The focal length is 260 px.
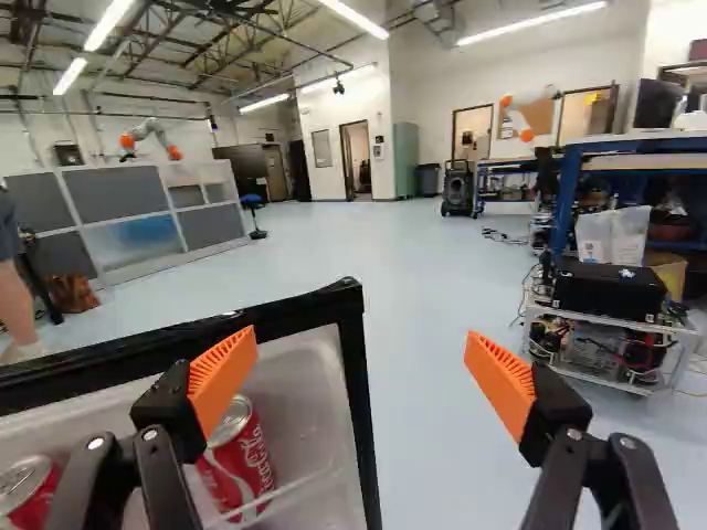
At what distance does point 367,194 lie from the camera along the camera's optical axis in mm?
7806

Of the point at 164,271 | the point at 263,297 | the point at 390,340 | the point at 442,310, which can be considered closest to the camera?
the point at 390,340

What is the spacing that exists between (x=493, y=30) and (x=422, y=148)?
2.591 meters

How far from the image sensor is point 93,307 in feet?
7.728

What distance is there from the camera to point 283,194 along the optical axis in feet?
27.943

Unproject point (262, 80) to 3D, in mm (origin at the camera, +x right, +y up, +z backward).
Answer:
(-2891, 5639, -7503)

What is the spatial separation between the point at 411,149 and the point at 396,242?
4.536m

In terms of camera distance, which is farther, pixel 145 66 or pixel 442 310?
pixel 145 66

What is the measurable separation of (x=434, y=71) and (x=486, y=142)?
82.16 inches

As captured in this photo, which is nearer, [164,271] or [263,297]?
[263,297]

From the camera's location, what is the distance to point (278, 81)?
690.9 cm

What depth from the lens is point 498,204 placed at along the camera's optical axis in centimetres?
525.1

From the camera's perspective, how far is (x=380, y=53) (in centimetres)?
594.8

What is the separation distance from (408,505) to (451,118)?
7395mm

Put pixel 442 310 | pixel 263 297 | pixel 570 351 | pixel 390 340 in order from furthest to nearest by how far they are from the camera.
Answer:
pixel 263 297 > pixel 442 310 > pixel 390 340 > pixel 570 351

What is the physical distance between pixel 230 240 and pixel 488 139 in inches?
233.43

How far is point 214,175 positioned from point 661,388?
4.518m

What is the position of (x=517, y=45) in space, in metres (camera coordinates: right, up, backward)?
(3.120, 4.662, -5.191)

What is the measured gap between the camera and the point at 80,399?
0.667 ft

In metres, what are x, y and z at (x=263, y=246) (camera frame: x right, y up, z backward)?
(-1.487, 0.438, -3.938)

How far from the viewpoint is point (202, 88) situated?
7288mm

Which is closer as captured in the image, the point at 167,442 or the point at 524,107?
the point at 167,442

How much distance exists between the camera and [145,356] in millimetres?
216
